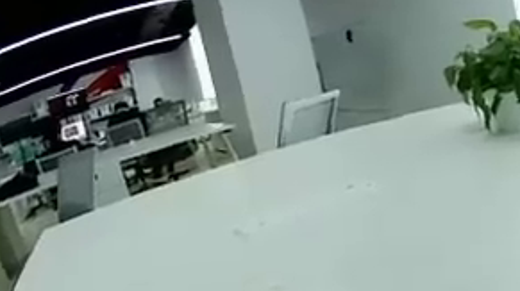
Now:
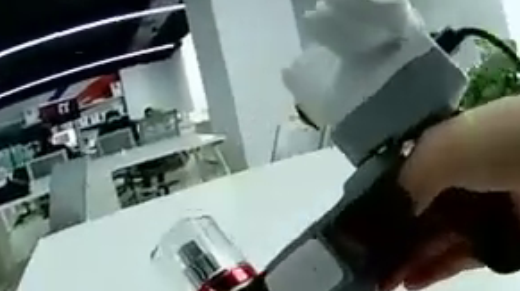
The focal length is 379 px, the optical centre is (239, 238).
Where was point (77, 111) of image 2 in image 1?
[86, 103]
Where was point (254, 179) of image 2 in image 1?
[261, 164]
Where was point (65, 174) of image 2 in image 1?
[72, 165]
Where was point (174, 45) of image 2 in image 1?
[182, 35]
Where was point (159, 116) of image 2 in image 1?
[168, 106]
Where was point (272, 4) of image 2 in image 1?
out of view
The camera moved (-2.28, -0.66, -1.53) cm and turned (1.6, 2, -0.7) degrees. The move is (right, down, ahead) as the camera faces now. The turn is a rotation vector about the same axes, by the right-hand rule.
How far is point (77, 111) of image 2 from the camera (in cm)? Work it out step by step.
Same point in image 1: (86, 103)
Lens distortion: too large to triangulate
Depth ~ 473.1 cm
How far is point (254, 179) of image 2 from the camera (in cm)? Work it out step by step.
Same point in image 1: (261, 164)
Lens distortion: small
With the camera's turn undone = (261, 164) rotated by (-1.6, -2, 0.7) degrees = (249, 175)
Shift in x = 249 - 254 = -5 px, too small to triangulate
Depth ~ 110.6 cm
